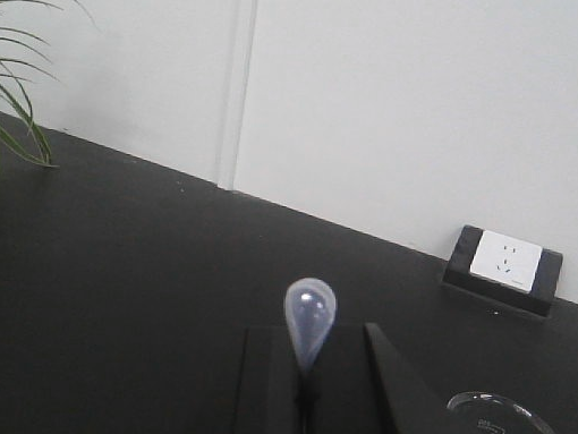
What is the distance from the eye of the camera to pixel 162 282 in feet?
2.27

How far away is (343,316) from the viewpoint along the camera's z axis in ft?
2.24

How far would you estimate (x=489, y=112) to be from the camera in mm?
822

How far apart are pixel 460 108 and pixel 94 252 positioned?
56.3 centimetres

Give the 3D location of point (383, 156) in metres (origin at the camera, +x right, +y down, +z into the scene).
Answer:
(0.156, -0.098, 0.912)

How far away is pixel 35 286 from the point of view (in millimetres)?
638

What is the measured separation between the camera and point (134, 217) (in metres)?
0.86

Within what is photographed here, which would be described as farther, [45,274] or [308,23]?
[308,23]

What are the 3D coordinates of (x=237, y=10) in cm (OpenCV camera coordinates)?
(-8.7, -35.2, 96.0)

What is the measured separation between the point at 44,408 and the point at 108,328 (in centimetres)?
12.7

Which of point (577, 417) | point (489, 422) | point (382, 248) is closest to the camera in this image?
point (489, 422)

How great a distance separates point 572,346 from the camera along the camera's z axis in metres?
0.71

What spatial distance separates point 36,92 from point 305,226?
68.9 centimetres

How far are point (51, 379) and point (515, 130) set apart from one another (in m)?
0.68

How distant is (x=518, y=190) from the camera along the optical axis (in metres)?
0.83

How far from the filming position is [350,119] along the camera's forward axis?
0.92m

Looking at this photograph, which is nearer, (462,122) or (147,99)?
(462,122)

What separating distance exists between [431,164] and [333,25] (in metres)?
0.27

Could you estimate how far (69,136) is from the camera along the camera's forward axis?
1189 mm

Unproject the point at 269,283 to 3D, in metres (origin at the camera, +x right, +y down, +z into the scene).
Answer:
(-0.026, 0.088, 0.733)

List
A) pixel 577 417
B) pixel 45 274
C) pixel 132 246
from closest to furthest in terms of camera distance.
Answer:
pixel 577 417 < pixel 45 274 < pixel 132 246

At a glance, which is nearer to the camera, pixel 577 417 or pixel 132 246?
pixel 577 417

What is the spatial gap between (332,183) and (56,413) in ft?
1.99
